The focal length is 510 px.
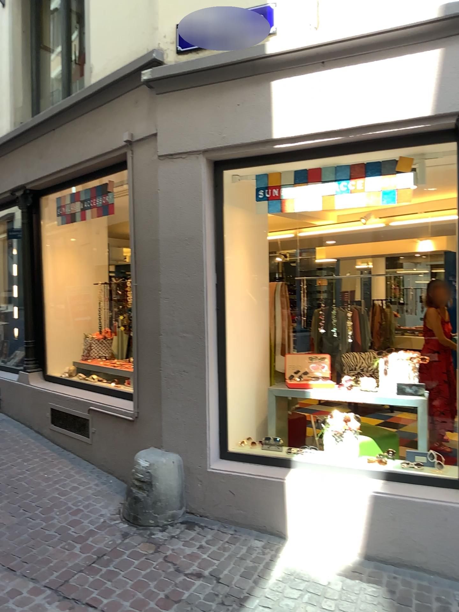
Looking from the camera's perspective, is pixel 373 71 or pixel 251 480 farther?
pixel 251 480

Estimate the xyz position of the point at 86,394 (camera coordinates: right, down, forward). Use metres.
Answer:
(-1.35, 0.84, 4.77)

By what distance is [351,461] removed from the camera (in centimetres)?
349

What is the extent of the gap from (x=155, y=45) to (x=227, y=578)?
3683mm

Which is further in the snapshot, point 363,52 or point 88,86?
point 88,86

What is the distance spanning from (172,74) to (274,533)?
10.8 feet

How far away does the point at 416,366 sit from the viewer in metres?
3.80

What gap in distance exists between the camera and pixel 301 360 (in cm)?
433

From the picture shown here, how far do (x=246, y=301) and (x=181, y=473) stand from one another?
142 centimetres

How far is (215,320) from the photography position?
3725 millimetres

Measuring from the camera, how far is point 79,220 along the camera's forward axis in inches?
196

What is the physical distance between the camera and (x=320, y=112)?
328cm

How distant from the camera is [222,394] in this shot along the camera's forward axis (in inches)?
150

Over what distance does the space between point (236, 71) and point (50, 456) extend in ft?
11.9

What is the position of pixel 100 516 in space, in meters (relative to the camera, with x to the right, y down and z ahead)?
(-0.92, 1.51, 3.62)

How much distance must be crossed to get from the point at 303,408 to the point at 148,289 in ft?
5.71

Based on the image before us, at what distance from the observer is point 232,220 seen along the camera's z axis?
12.8 feet

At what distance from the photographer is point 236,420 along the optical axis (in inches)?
157

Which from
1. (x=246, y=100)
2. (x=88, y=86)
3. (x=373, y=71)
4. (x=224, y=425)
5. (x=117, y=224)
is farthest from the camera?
(x=117, y=224)

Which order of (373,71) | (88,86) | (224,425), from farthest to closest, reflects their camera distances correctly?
(88,86) > (224,425) > (373,71)

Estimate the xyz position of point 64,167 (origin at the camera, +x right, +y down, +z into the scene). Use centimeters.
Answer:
(-156, -129, 479)

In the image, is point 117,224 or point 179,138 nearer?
point 179,138

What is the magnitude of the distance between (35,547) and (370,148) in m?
3.36
